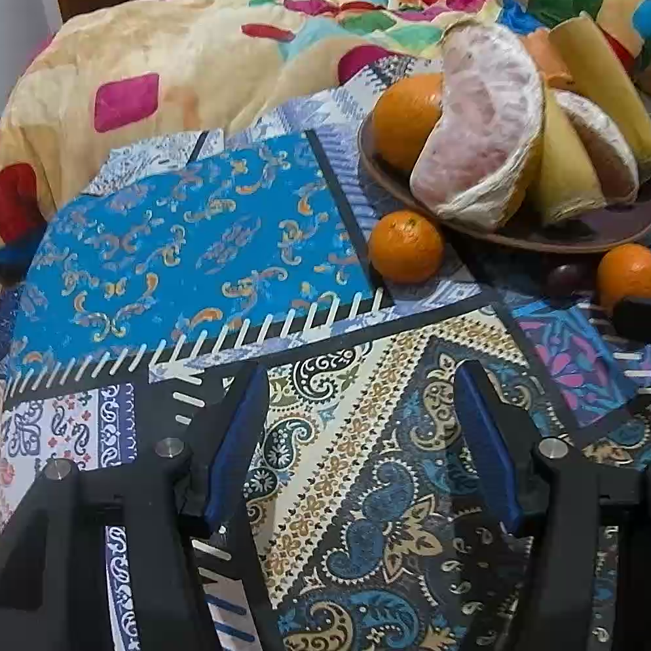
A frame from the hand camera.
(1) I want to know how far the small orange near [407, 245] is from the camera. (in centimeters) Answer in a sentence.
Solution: The z-distance from the camera to the small orange near [407, 245] is 16.7cm.
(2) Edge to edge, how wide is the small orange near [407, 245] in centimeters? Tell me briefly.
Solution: The true width of the small orange near [407, 245] is 3.2cm.
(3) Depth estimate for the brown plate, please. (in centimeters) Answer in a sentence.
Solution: Judging by eye, the brown plate is 18.5cm from the camera.
